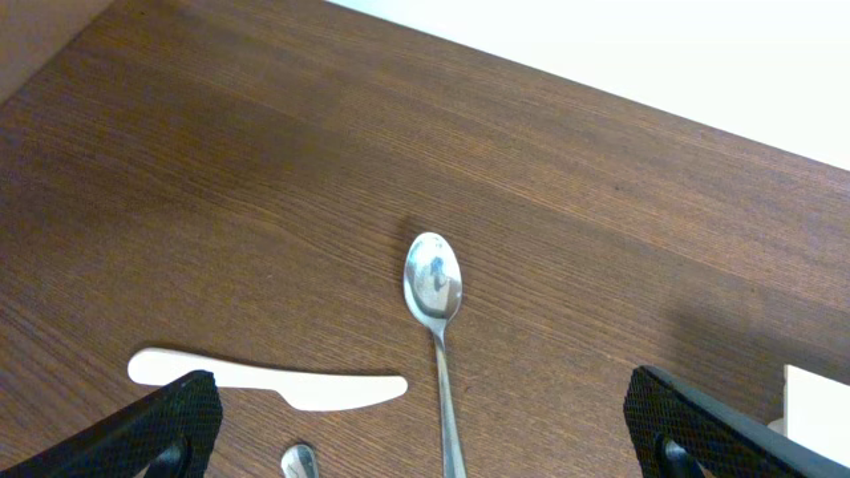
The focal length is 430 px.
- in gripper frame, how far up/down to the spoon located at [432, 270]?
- 7.6 cm down
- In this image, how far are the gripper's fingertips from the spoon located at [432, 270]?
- 20.1 cm
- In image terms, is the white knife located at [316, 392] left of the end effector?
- yes
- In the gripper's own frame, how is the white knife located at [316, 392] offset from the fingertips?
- 7.0 cm left, then 13.7 cm down, then 13.4 cm forward
